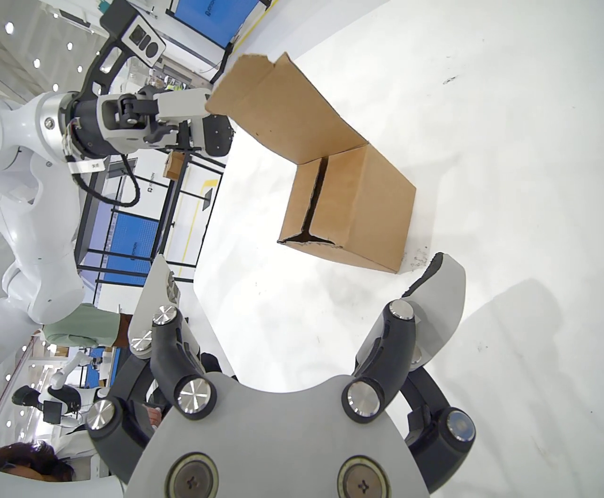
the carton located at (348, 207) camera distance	15.6 centimeters
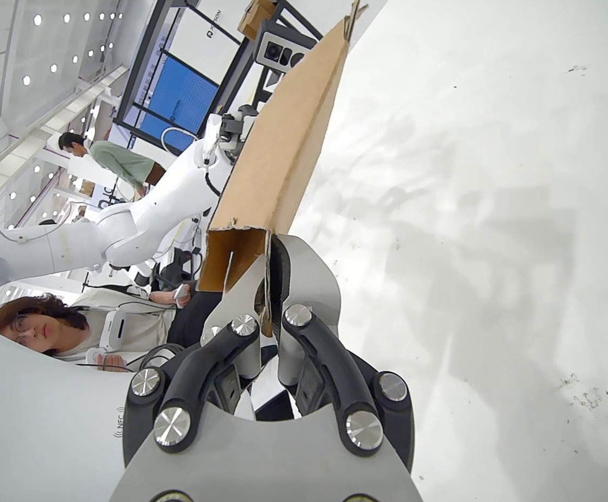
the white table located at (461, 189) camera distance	27.2 centimeters
